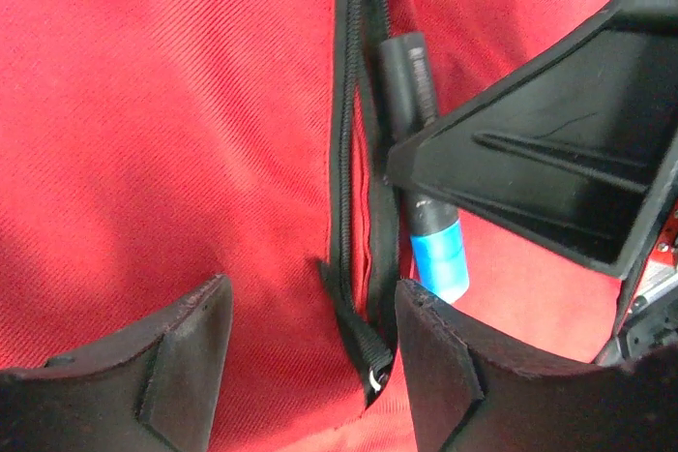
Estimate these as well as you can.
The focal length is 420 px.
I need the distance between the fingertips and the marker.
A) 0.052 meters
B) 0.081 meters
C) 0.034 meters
A
